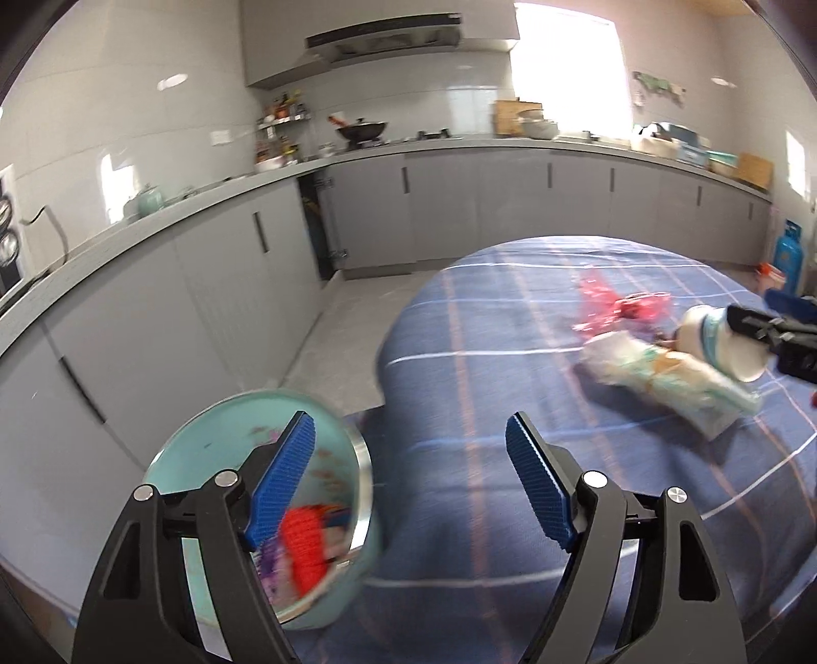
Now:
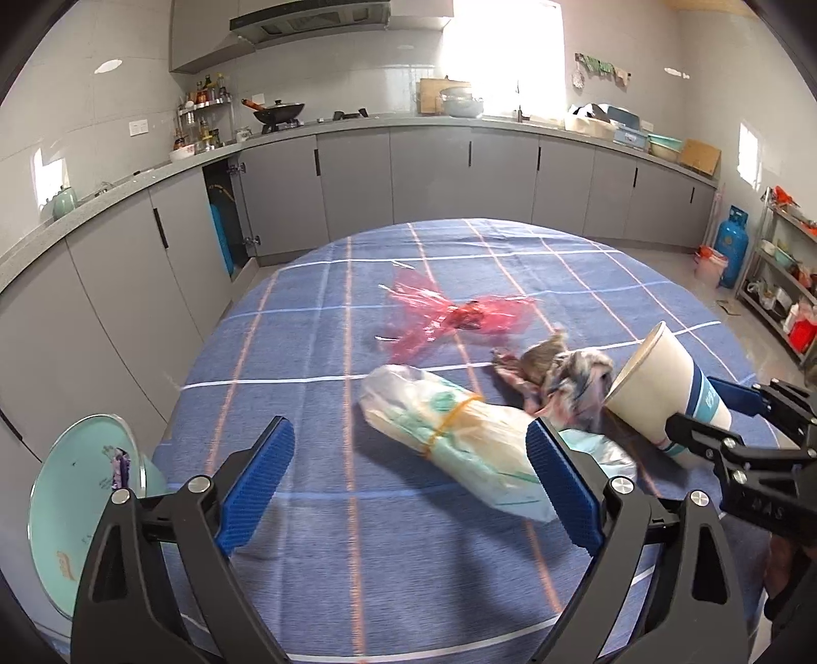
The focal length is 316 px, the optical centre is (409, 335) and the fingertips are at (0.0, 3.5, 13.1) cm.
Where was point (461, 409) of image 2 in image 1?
[664, 357]
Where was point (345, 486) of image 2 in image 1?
[590, 423]
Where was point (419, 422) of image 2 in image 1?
[639, 368]
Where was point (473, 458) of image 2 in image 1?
[682, 382]
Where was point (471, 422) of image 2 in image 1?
[673, 362]
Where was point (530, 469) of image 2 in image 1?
[714, 383]
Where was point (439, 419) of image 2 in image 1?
[649, 365]
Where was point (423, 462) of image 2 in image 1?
[635, 402]
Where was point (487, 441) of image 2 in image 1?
[687, 370]
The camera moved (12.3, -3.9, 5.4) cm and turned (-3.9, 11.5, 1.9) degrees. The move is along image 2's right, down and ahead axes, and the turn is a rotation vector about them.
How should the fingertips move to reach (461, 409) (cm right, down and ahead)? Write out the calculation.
Match in image 1: (664, 357)
Lens distortion: too large to triangulate
Depth ≈ 15.5 cm
Right of the camera = (x - centre x) × depth / focal length = (461 - 409) × 15.5 / 316 = 2.6 cm
Down from the camera = (y - centre y) × depth / focal length = (409 - 335) × 15.5 / 316 = 3.6 cm
From the fingertips = (right, down, depth) - fingertips = (2.6, 3.6, 15.5) - (0.0, 3.5, 13.1) = (2.6, 0.1, 2.4) cm
Would the fingertips close on that exact spot? no
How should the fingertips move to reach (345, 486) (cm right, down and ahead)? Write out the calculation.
Match in image 1: (590, 423)
Lens distortion: too large to triangulate
Depth ≈ 15.9 cm
Right of the camera ≈ -3.5 cm
Down from the camera ≈ 8.4 cm
From the fingertips = (right, down, depth) - fingertips = (-3.5, 8.4, 15.9) - (0.0, 3.5, 13.1) = (-3.5, 4.9, 2.8) cm
Would the fingertips close on that exact spot? no
